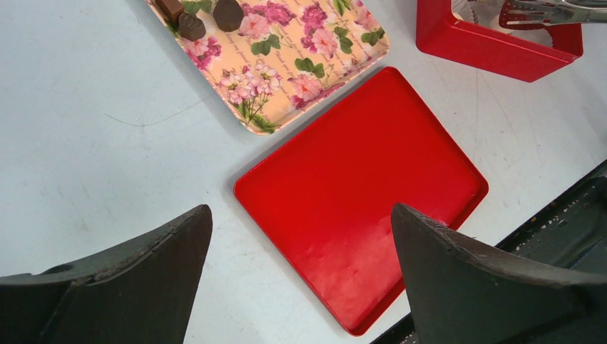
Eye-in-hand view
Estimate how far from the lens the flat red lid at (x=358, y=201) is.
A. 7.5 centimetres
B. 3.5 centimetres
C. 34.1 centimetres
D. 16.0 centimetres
C.
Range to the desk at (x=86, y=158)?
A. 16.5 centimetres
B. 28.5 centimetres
B.
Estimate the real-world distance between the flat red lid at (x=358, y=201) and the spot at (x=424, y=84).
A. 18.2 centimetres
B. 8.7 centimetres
A.
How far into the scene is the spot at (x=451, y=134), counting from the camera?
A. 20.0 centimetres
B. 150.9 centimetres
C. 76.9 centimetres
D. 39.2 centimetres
D.
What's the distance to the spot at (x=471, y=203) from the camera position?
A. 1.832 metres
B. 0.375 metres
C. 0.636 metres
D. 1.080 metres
B.
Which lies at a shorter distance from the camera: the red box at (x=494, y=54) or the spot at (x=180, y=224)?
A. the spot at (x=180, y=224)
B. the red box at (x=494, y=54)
A.
